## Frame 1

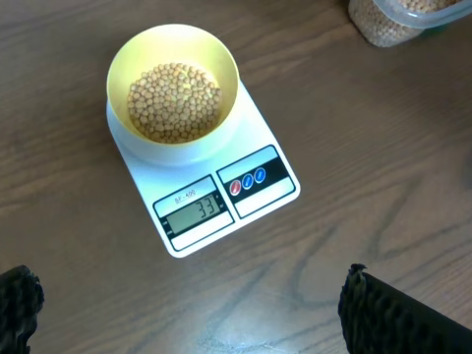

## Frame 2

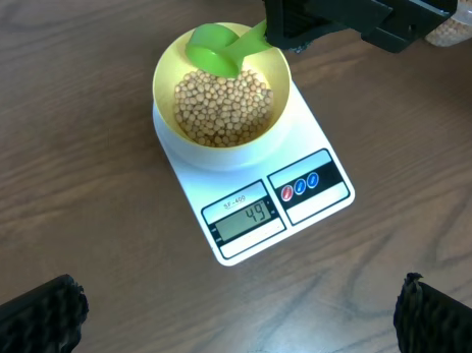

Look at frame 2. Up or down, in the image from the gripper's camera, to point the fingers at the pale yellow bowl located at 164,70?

up

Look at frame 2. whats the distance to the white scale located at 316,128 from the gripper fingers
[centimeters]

26.9

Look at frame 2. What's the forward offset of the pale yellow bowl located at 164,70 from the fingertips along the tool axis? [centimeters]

24.0

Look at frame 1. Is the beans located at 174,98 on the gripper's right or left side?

left

